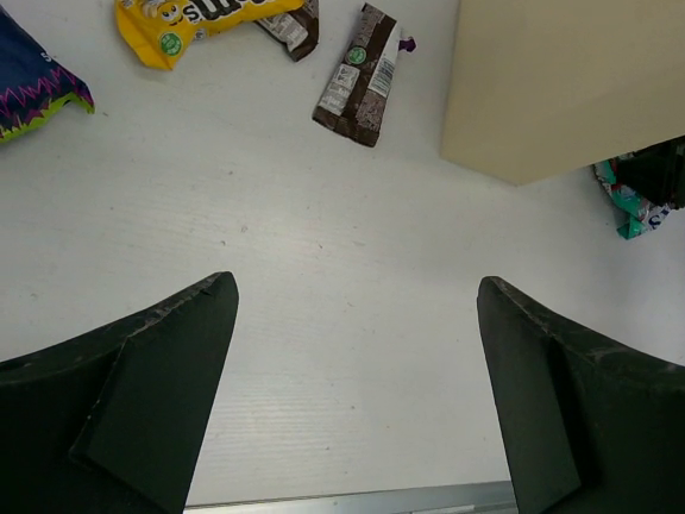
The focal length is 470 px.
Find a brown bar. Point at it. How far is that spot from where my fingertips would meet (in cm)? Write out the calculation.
Where the fingertips would meet: at (354, 285), depth ≈ 14.9 cm
Brown bar: at (363, 75), depth ≈ 41.3 cm
Forward = object depth − fingertip depth = 41.3 − 14.9 = 26.4 cm
Right of the fingertips ≈ -0.2 cm
Down from the fingertips ≈ -15.6 cm
Straight-line distance = √(forward² + right² + down²) = √(26.4² + (-0.2)² + (-15.6)²) = 30.7 cm
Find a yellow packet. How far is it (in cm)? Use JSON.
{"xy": [208, 5], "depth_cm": 33.5}
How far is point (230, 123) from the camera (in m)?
0.37
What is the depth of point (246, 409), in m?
0.35
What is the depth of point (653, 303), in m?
0.62
